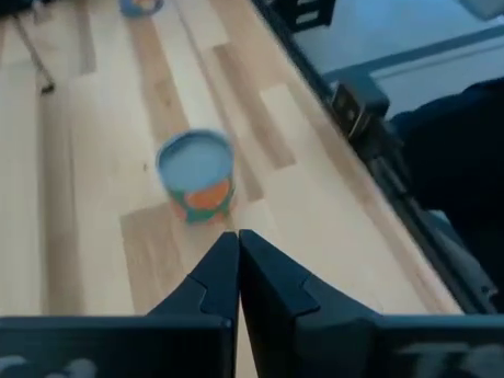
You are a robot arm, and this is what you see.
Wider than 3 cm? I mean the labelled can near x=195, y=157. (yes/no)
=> Yes.
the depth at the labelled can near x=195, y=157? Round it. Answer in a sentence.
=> Measured from the camera, the labelled can near x=195, y=157 is 30 cm away.
